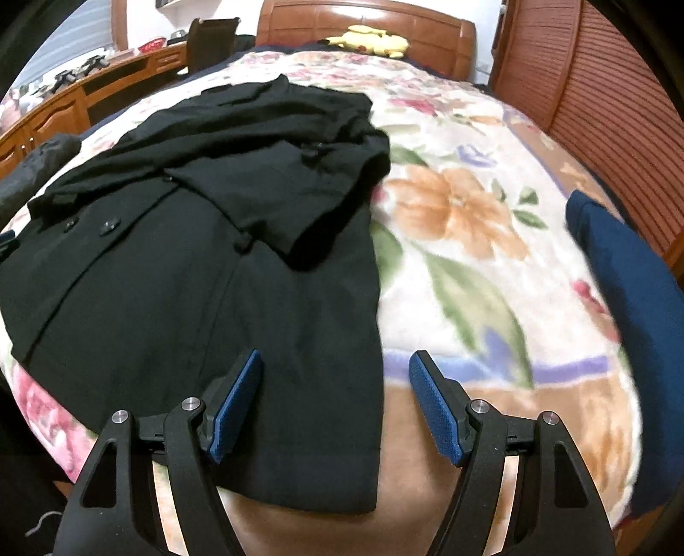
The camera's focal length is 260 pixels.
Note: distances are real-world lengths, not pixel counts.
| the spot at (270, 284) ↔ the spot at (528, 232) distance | 27 centimetres |
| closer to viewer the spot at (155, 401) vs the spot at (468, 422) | the spot at (468, 422) |
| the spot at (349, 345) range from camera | 12 centimetres |
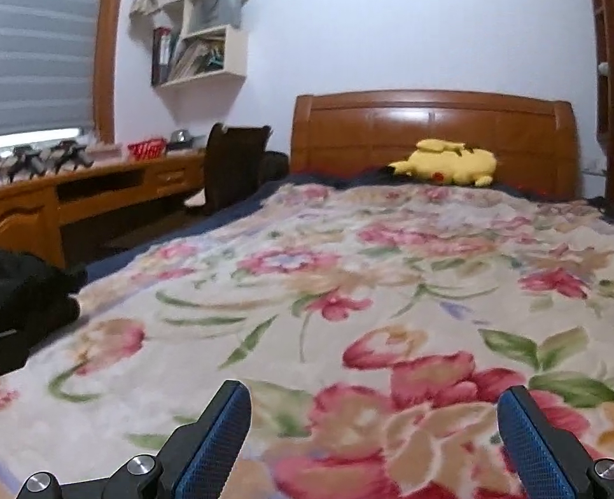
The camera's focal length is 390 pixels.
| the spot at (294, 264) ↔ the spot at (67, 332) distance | 46 centimetres |
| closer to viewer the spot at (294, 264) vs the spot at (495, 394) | the spot at (495, 394) |
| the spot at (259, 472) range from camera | 27 centimetres |
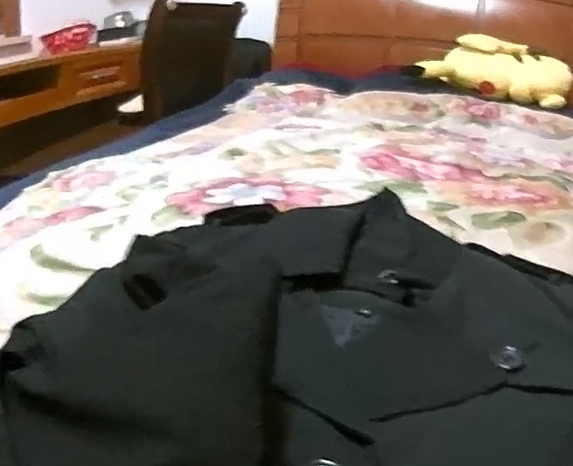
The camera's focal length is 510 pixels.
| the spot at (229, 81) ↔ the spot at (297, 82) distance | 22 centimetres |
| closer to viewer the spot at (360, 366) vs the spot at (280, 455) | the spot at (280, 455) |
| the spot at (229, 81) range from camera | 166 centimetres |
